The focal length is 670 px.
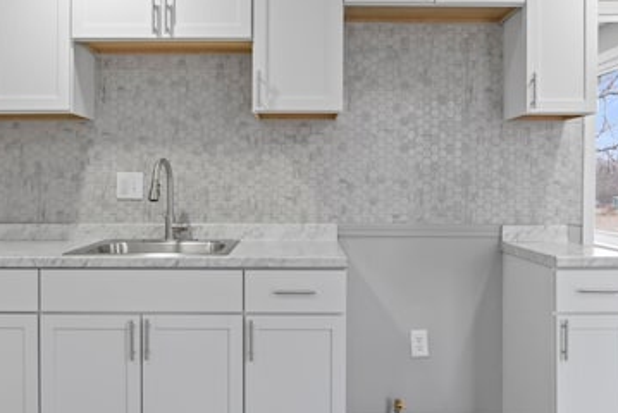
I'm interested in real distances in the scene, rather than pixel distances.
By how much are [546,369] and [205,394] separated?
130cm

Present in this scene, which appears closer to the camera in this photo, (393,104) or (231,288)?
(231,288)

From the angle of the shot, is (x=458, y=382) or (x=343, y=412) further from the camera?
(x=458, y=382)

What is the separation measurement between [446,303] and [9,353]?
1.90m

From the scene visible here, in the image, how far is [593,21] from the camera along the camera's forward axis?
2.84m

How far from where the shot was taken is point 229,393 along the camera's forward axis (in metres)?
2.51

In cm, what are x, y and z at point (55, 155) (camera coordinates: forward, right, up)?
(312, -119, 24)

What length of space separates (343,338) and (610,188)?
11.2ft

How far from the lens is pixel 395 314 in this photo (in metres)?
3.21

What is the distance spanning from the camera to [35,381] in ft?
8.15

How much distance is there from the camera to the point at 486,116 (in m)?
3.17

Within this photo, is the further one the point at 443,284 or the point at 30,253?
the point at 443,284

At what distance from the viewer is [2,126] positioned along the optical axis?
310 centimetres

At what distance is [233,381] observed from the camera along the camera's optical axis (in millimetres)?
2507

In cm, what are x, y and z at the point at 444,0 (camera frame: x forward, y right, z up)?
(279, 56, 85)

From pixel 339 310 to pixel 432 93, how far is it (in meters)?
1.21

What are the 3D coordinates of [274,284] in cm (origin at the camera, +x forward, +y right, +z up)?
(250, -13, -29)

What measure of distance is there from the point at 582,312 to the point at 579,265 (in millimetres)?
178

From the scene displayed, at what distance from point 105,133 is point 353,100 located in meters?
1.17

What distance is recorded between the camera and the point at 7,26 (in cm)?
275

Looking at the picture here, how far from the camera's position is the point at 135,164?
313 cm
